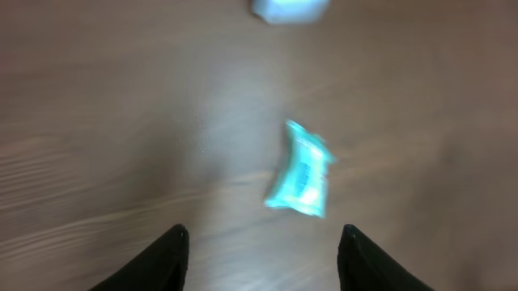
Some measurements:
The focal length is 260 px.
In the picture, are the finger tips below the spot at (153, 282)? No.
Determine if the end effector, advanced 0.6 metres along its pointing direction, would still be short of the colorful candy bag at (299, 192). No.
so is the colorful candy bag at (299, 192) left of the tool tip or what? No.
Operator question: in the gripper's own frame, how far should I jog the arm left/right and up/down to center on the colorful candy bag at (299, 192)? Right by 0.058 metres, down by 0.158 metres.
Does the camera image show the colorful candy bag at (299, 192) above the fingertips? Yes.
